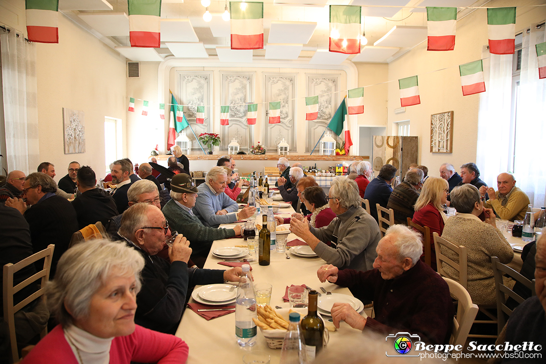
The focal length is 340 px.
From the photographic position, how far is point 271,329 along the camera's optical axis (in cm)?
131

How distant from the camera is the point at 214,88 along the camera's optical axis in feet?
37.2

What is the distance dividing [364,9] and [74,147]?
678cm

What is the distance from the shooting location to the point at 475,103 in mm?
6746

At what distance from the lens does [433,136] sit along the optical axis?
8.24 m

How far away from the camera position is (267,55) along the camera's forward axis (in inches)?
382

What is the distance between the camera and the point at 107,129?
10.1 m

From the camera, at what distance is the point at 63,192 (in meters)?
4.54

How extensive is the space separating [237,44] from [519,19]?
4.75 meters

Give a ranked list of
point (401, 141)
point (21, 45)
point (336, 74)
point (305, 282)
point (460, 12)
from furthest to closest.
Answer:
point (336, 74), point (401, 141), point (460, 12), point (21, 45), point (305, 282)

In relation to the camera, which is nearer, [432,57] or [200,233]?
[200,233]

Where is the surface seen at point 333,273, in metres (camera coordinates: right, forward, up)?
(0.34, 1.89, -0.51)

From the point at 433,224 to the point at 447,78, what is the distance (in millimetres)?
5765

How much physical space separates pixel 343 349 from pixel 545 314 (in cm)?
114

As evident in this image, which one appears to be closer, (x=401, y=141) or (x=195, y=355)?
(x=195, y=355)

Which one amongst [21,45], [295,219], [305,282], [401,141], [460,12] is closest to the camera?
[305,282]

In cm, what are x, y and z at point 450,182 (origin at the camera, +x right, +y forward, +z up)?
(312, 598, -1)

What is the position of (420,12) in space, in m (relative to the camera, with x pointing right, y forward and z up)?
(3.54, 8.12, 4.04)

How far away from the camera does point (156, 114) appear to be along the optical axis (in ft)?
36.2

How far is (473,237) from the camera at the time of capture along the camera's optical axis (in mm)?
2488

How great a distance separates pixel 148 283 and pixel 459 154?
24.4 feet

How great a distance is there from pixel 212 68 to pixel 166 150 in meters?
3.12

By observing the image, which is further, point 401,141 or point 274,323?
point 401,141
